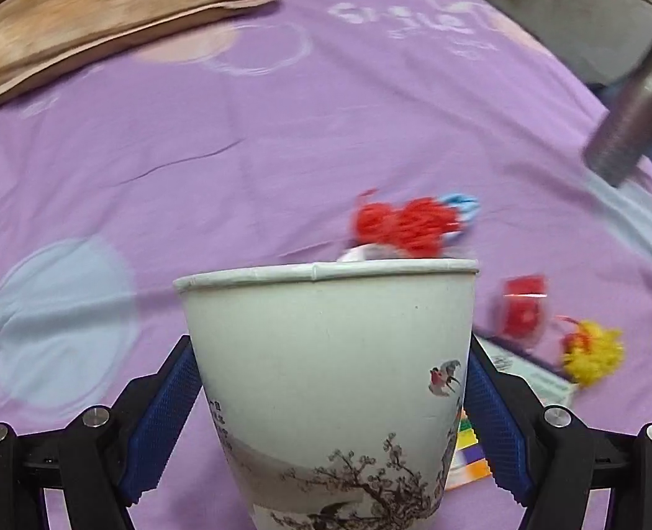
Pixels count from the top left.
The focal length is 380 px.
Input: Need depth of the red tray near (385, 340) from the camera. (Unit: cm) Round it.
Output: no red tray visible
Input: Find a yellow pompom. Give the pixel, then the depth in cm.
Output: (594, 355), 23 cm
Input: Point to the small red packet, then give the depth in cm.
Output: (523, 308), 24 cm
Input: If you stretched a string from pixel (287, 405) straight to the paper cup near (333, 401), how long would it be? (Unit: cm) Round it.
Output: 1 cm
